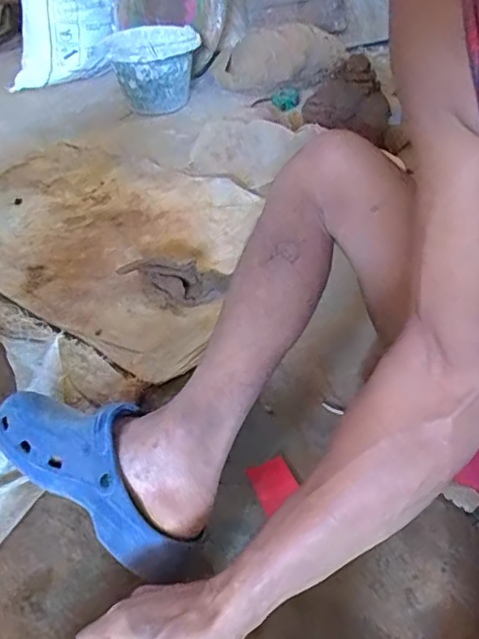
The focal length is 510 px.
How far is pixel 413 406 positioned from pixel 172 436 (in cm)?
22.9

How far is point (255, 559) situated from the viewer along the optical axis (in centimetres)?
37.8

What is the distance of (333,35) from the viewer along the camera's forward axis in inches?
55.05

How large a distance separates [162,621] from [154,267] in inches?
20.46

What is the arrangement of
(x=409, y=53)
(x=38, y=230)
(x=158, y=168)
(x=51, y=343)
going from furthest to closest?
(x=158, y=168) > (x=38, y=230) > (x=51, y=343) > (x=409, y=53)

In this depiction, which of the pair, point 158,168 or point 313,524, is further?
point 158,168

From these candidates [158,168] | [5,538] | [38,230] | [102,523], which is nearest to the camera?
[102,523]

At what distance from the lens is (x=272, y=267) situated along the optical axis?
0.573 metres

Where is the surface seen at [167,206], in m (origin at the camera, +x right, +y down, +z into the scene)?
(-0.137, -0.213, 0.961)

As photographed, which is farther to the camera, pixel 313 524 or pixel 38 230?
pixel 38 230

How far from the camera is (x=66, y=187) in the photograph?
104.9 cm

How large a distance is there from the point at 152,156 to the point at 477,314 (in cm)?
93.2

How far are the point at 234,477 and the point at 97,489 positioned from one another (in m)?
0.159

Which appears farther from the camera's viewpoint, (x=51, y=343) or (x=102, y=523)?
(x=51, y=343)

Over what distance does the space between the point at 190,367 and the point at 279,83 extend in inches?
36.45

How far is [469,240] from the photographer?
0.295 meters

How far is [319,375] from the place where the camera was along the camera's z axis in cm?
67.6

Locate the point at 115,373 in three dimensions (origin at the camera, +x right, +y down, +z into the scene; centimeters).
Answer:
(-16.6, 7.2, 68.4)

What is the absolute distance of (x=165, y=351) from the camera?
0.722 m

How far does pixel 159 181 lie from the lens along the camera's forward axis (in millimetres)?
1033

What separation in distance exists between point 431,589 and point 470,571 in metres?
0.043

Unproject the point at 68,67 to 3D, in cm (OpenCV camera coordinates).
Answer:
(-49.8, -73.4, 146.3)

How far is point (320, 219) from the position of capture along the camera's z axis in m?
0.606
